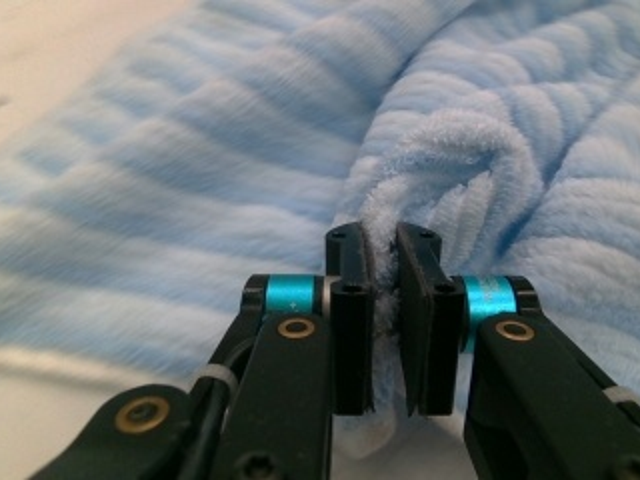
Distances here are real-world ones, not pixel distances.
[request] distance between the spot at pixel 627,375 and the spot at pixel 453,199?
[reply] roughly 6.4 cm
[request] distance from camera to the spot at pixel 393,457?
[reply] roughly 8.8 cm
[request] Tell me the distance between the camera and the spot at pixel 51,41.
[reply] roughly 20.4 cm
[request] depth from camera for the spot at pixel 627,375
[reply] roughly 9.2 cm
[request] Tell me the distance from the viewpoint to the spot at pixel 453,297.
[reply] roughly 7.7 cm
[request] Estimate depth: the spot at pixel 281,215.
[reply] roughly 13.2 cm
